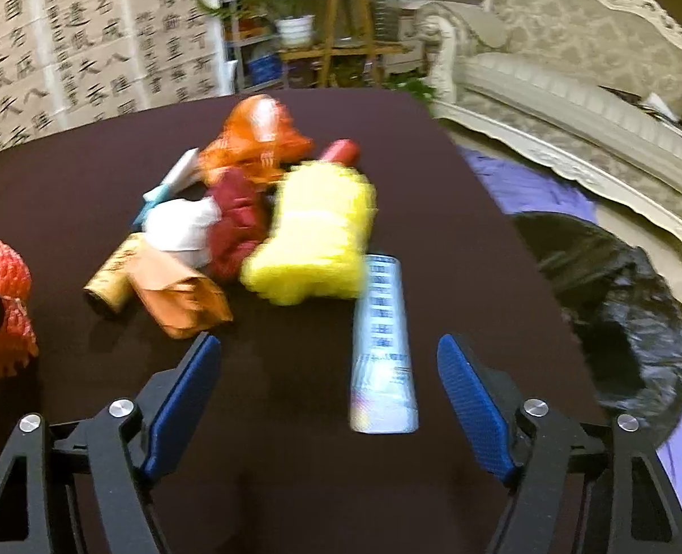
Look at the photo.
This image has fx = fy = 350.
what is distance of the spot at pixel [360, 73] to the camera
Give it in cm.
~140.1 centimeters
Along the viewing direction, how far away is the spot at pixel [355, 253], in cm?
~15.4 centimeters
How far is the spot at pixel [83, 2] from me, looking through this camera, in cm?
~58.5 centimeters
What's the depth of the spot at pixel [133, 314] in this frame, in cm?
~16.8 centimeters
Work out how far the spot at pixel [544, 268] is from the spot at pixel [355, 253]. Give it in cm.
~32.4 centimeters
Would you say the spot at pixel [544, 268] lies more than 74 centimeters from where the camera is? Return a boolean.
false
